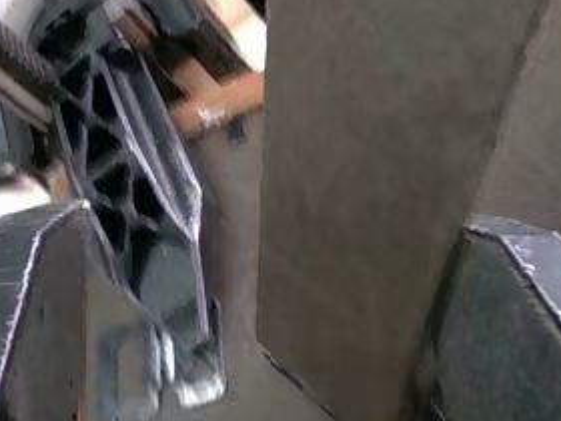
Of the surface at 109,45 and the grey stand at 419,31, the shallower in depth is the grey stand at 419,31.
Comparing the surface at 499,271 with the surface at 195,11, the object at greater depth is the surface at 195,11.
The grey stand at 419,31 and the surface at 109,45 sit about 0.10 m from each other.
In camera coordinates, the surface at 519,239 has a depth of 0.09 m.
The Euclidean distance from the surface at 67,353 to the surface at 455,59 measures 0.05 m.
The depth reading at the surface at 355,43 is 0.09 m.
